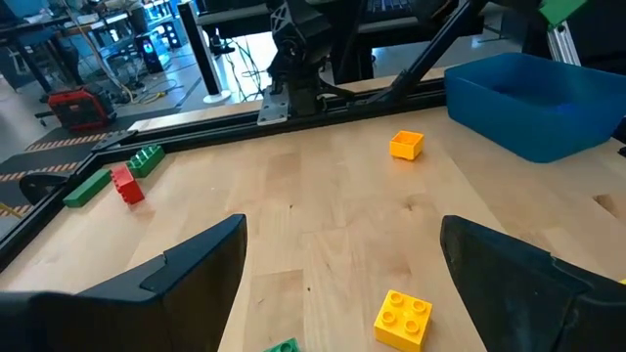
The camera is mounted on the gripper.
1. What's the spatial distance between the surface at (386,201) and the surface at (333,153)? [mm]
roughly 129 mm
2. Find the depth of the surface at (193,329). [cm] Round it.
roughly 7 cm
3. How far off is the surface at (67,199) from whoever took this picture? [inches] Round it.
roughly 17 in
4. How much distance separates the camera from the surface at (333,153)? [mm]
roughly 444 mm
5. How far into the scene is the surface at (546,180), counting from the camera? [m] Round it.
roughly 0.33 m
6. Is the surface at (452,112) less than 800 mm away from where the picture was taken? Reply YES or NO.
YES
